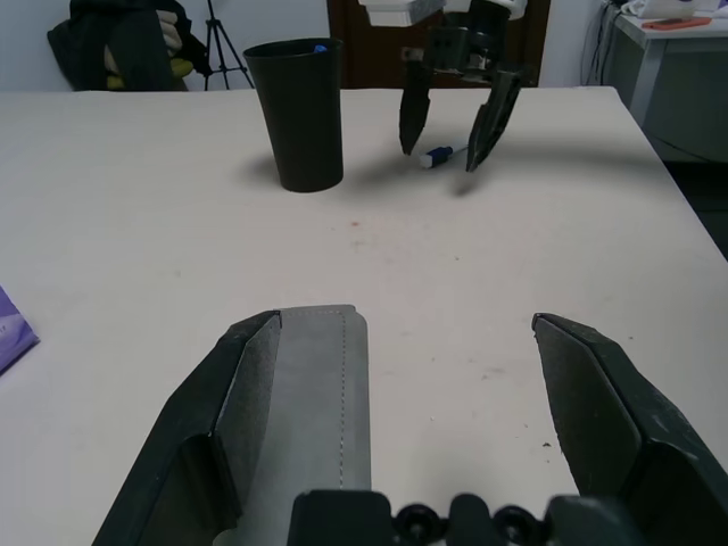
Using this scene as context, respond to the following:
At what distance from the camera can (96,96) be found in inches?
33.04

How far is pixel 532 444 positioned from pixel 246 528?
0.117 m

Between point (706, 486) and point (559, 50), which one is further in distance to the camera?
point (559, 50)

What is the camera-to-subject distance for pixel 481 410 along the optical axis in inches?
8.00

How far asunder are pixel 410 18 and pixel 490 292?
19.6 cm

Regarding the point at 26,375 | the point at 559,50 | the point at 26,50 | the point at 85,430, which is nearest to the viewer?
the point at 85,430

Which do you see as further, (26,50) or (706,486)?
(26,50)

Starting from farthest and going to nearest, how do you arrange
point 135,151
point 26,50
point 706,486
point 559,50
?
1. point 559,50
2. point 26,50
3. point 135,151
4. point 706,486

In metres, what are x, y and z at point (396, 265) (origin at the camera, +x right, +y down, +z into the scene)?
(0.020, -0.006, 0.303)

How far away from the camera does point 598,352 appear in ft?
0.301

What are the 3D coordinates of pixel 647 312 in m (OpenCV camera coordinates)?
(0.155, 0.021, 0.245)

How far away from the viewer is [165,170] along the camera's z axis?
0.483m

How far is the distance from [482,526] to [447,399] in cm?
15.5

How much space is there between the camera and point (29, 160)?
54.9 centimetres

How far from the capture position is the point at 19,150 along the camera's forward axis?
23.11 inches

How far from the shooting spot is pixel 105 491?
186 millimetres

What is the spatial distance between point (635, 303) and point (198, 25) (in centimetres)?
256.4

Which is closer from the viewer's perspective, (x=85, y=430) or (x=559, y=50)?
(x=85, y=430)

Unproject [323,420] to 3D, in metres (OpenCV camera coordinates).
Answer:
(-0.017, 0.057, 0.175)

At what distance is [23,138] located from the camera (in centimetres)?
63.2

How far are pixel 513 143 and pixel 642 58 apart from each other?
3.364 ft

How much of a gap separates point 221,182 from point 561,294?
1.084 ft

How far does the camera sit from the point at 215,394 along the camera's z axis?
0.082 metres
